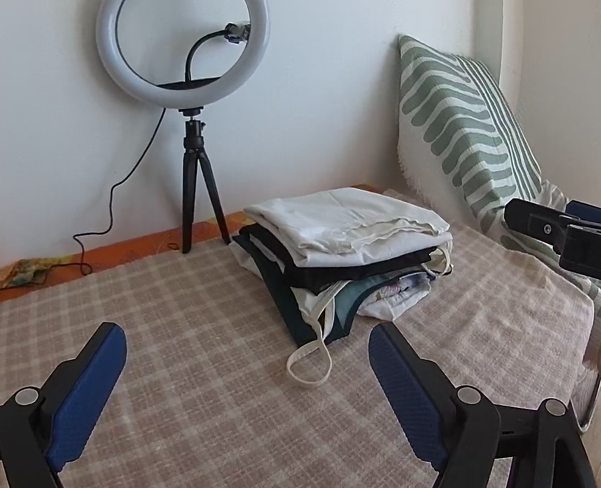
The black tripod at (189, 188) is how far from the spot at (80, 30)? Measure in centimetres. Answer: About 30.0 centimeters.
Which is nearer to us in this shot, the table at (199, 396) or the black tripod at (189, 188)? Answer: The table.
Tell me how far it is between the table at (199, 396) and the spot at (142, 274). Measure in centimetres. Answer: About 23.1 centimeters.
